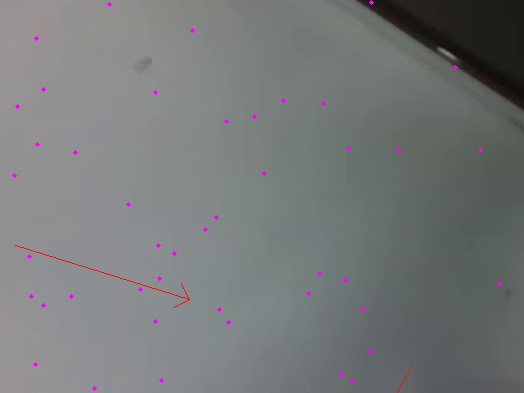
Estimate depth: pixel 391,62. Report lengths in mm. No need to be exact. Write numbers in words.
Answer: two hundred fifty-seven millimetres
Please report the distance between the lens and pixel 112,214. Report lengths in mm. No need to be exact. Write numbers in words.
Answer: two hundred fifty-seven millimetres
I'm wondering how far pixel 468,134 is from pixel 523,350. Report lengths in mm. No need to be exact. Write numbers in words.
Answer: fifty-seven millimetres
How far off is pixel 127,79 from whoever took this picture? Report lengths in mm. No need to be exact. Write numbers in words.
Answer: two hundred seventy-one millimetres
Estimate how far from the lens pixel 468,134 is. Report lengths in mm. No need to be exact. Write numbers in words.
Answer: two hundred forty-six millimetres
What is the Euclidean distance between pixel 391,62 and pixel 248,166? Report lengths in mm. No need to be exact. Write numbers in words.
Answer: forty-eight millimetres
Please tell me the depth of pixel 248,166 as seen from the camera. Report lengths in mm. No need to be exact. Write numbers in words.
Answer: two hundred fifty-five millimetres
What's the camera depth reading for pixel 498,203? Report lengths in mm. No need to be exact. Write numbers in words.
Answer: two hundred thirty-eight millimetres
